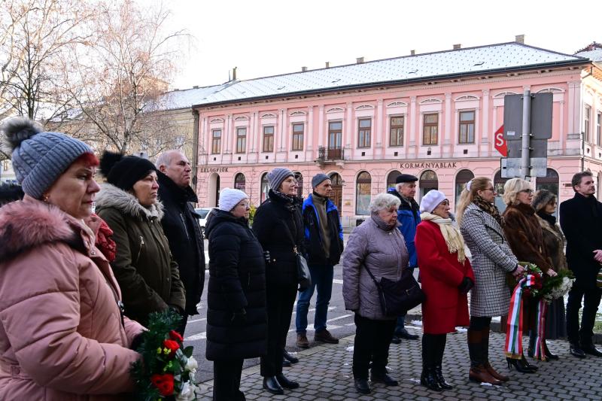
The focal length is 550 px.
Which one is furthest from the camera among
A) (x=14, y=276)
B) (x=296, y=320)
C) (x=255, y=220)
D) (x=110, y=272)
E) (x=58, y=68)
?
(x=58, y=68)

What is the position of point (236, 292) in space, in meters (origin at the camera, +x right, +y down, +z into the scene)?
(-0.52, 0.74, 4.46)

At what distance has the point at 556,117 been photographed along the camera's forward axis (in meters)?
34.5

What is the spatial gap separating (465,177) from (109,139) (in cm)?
2355

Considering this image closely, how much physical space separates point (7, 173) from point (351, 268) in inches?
2021

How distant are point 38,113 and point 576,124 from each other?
1175 inches

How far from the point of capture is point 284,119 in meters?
45.4

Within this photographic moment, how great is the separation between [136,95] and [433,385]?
23.7 meters

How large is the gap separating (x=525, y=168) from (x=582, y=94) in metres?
29.7

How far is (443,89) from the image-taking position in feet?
125

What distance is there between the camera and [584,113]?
3466cm

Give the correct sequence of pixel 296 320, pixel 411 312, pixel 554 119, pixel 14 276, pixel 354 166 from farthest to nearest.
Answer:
pixel 354 166 → pixel 554 119 → pixel 411 312 → pixel 296 320 → pixel 14 276

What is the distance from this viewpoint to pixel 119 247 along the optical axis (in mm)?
3496

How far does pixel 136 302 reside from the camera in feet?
11.2

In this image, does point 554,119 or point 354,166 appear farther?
point 354,166

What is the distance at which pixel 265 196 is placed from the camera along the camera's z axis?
1788 inches

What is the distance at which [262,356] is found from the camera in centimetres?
528

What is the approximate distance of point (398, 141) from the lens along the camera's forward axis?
40.5 metres

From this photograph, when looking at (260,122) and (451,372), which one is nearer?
(451,372)

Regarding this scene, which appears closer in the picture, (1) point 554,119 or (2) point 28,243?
(2) point 28,243

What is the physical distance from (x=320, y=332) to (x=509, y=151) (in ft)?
13.4

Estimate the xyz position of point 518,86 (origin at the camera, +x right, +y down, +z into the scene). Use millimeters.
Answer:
(13901, -7324, 35250)

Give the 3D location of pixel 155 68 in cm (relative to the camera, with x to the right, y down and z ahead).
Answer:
(-708, -640, 2675)
